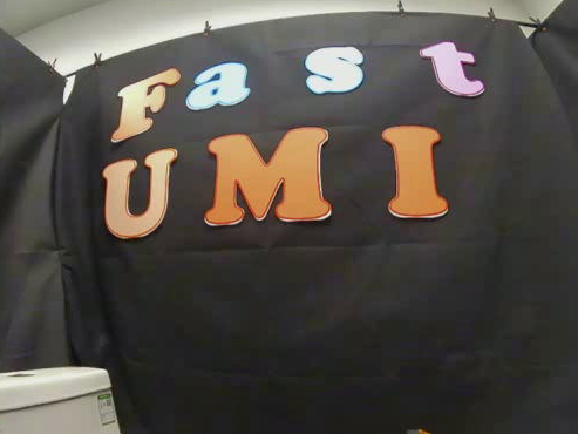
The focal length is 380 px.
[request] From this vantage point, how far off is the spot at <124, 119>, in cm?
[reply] 152.1 cm.
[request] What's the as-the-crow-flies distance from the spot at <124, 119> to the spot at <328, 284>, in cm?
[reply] 121.1 cm.
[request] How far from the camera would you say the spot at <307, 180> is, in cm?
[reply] 118.1 cm.
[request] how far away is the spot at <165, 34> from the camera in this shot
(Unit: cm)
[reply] 167.5 cm.
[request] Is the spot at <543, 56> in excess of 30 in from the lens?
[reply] Yes.
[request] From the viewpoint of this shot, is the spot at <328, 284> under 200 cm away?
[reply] Yes.
